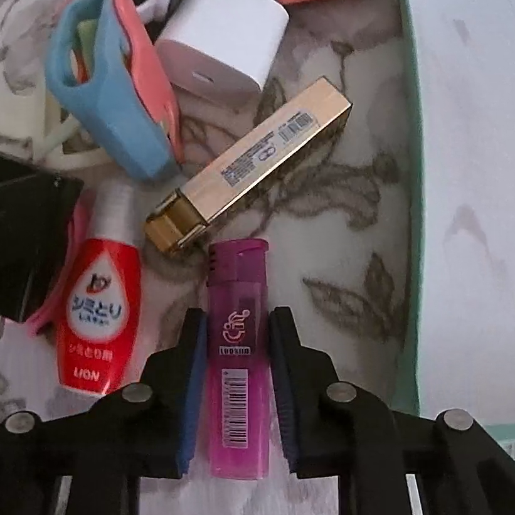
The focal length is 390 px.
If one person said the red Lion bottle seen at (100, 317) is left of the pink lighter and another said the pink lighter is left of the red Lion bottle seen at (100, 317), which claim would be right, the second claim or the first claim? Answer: The first claim
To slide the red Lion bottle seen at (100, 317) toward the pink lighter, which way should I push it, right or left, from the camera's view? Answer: Right
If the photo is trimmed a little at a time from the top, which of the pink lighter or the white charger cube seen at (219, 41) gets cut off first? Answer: The white charger cube
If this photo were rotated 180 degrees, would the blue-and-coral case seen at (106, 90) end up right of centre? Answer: Yes
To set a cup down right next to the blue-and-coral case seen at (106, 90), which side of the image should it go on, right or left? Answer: Left
